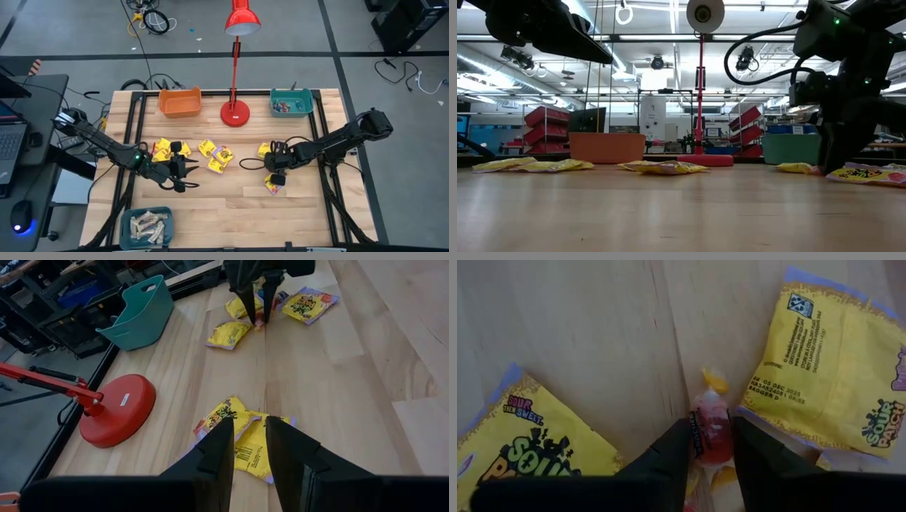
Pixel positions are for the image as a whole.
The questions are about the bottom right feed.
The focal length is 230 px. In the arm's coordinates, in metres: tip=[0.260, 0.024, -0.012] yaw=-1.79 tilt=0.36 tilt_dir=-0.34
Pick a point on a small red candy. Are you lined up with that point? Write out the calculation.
Small red candy: at (709, 424)
Spot straight below the gripper: (705, 425)
Gap right in the picture ≈ 0.000 m
Gap up in the picture ≈ 0.003 m
Picture right, in the arm's axes = (cos(yaw), sin(yaw)) = (cos(-1.79), sin(-1.79)) = (-0.217, -0.976)
Picture up, in the arm's axes = (-sin(yaw), cos(yaw)) = (0.976, -0.217)
Move = gap right × picture right + gap up × picture up = 0.000 × (-0.217, -0.976) + 0.003 × (0.976, -0.217) = (0.003, -0.001) m
Target = tip + move = (0.260, 0.024) + (0.003, -0.001) = (0.263, 0.023) m
Distance to move = √(0.003² + (-0.001)²) = 0.003 m
Lined up (within 0.02 m)? 0.003 < 0.02, so yes
